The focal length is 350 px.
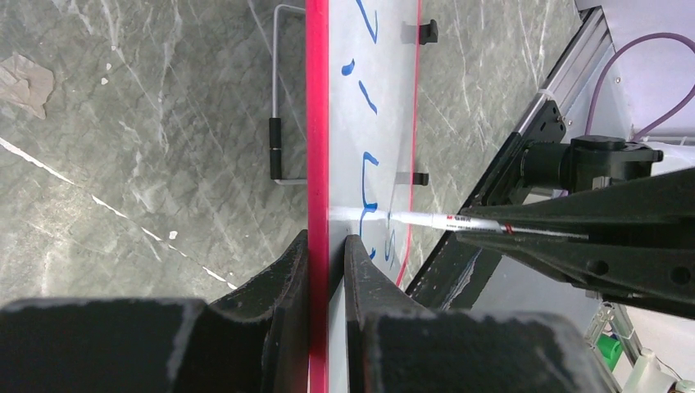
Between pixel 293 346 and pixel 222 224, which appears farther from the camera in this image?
pixel 222 224

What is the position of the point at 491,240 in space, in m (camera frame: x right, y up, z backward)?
(0.089, -0.026, -0.218)

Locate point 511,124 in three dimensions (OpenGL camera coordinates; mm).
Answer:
(229, 103, -491)

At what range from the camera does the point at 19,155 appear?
0.23 metres

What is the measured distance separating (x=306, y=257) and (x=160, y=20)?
240mm

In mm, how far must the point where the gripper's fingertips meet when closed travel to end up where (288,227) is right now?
194

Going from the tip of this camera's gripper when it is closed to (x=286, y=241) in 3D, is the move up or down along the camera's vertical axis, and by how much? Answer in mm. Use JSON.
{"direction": "down", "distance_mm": 24}

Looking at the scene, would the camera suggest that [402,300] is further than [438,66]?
No

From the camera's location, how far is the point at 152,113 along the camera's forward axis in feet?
0.86

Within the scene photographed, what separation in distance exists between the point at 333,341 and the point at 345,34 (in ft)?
0.36

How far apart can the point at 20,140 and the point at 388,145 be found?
238 mm

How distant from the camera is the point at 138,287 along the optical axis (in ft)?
0.91

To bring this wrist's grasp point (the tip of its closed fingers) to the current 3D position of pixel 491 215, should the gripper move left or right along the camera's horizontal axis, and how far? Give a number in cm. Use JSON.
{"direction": "right", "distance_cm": 9.5}

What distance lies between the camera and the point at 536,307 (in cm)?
60.5

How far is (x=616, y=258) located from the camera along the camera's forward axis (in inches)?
6.75

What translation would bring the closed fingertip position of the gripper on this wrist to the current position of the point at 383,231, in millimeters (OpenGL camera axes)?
(30, -4, -80)

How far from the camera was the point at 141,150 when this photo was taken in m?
0.26

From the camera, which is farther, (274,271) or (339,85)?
(339,85)

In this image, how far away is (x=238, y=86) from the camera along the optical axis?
292mm

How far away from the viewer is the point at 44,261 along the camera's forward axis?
0.24m

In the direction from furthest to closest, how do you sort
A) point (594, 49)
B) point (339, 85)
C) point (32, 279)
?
1. point (594, 49)
2. point (32, 279)
3. point (339, 85)

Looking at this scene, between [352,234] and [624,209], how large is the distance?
0.14 meters

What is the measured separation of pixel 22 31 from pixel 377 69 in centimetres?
22.4

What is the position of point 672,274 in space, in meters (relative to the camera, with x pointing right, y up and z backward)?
(0.142, -0.033, -0.152)

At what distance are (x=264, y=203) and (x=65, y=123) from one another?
15.3cm

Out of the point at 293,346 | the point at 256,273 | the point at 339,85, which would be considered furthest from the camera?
the point at 256,273

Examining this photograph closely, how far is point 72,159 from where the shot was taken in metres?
0.24
